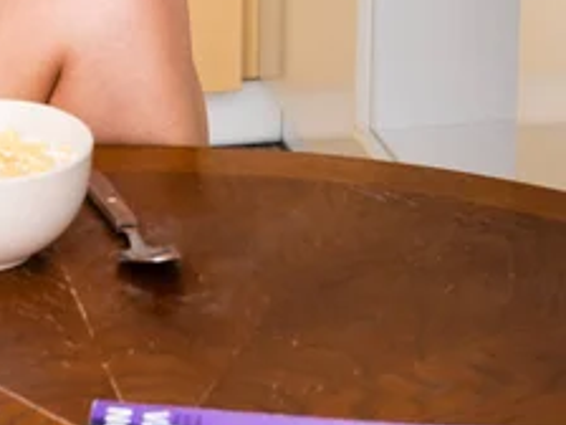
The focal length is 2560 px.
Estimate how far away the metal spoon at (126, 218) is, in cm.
156.1
